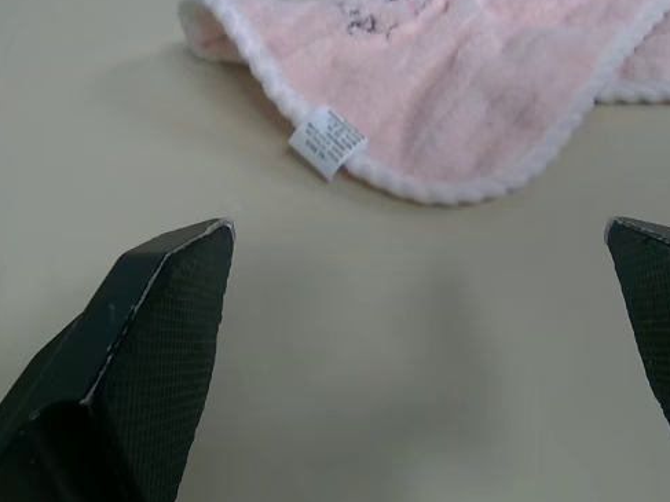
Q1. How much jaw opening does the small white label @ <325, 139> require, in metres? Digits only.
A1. 0.023

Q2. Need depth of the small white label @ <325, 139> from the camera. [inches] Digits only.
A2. 8.4

